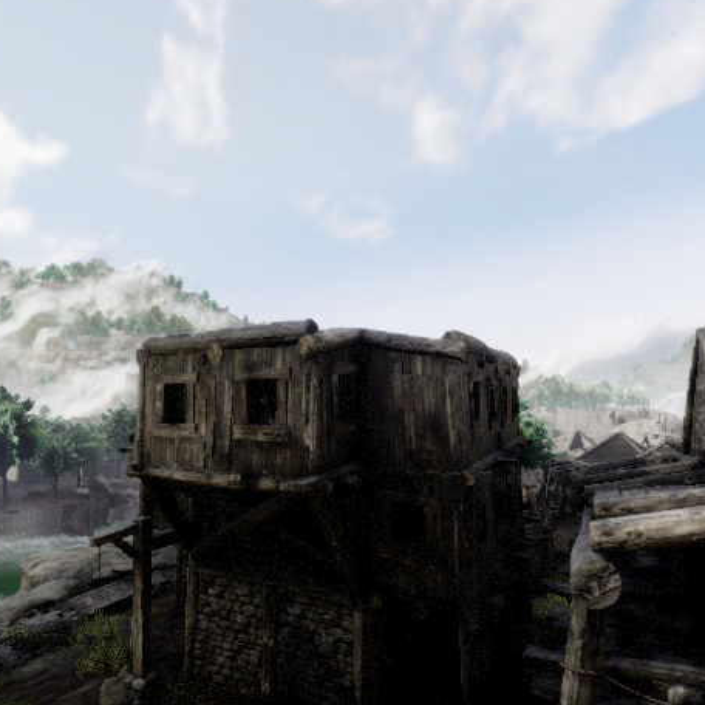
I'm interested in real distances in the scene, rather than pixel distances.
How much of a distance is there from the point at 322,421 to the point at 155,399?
430 centimetres

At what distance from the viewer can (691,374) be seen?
13.4m

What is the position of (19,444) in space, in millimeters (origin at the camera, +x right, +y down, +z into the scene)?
(-36299, 10123, 49496)

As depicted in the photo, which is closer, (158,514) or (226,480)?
(226,480)

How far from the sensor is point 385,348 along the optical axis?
1138 centimetres

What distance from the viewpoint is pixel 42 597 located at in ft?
73.5

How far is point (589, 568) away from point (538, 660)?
3.47 m

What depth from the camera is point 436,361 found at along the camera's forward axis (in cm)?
1085

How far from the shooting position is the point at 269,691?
1106 centimetres

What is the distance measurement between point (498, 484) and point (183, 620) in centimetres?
1312

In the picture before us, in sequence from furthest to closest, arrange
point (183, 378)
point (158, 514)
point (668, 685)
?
point (158, 514)
point (183, 378)
point (668, 685)

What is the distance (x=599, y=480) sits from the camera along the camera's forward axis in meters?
12.5

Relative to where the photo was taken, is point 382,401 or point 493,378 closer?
point 382,401

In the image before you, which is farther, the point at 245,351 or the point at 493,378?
the point at 493,378

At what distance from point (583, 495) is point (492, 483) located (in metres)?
2.22

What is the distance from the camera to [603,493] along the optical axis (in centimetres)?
1022

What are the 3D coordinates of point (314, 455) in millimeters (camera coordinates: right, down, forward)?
(-739, 1974, 9105)

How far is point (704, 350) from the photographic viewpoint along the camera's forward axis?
1173 centimetres

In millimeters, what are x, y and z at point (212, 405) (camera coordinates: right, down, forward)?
(-3014, 1185, 10235)

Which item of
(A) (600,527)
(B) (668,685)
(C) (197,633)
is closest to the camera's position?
(A) (600,527)

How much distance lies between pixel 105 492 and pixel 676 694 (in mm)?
61617

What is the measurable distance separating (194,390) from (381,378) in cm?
419

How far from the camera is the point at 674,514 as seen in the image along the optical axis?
21.1ft
